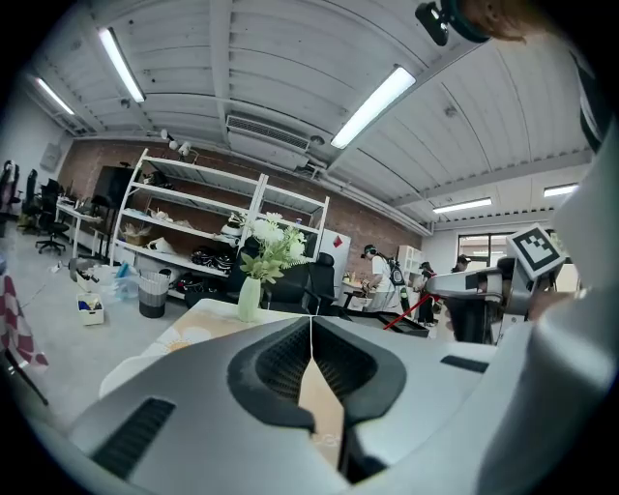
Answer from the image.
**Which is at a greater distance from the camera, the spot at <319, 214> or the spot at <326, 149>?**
spot at <319, 214>

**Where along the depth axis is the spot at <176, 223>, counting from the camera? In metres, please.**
1.49

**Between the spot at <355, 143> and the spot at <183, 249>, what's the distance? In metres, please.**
3.02

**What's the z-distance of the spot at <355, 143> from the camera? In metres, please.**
1.72

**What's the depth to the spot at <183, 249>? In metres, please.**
1.89

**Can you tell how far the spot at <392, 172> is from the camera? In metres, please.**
2.30

